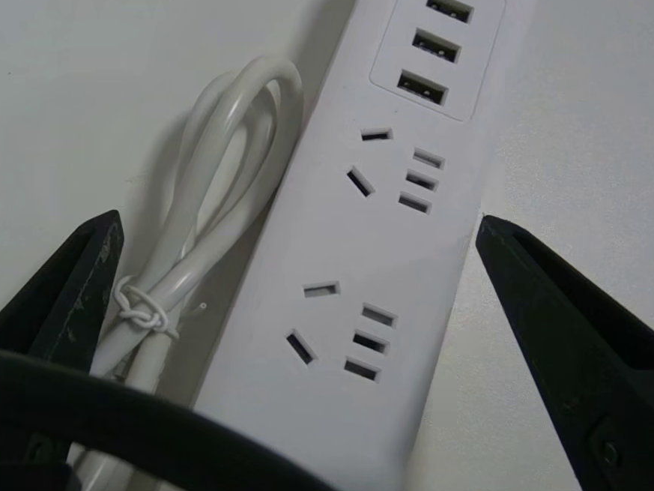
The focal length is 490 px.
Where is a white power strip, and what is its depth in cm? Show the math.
Pixel: (354, 235)
Edges: (279, 188), (468, 240)
Span in pixels = √((468 − 279)² + (240 − 188)²) = 196 px
Physical span ≈ 4.7 cm
Distance from the camera = focal length × physical span / span in pixels = 490 × 4.7 / 196 = 11.8 cm
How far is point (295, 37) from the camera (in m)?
0.155
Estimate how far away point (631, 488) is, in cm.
7.3
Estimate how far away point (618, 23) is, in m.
0.171
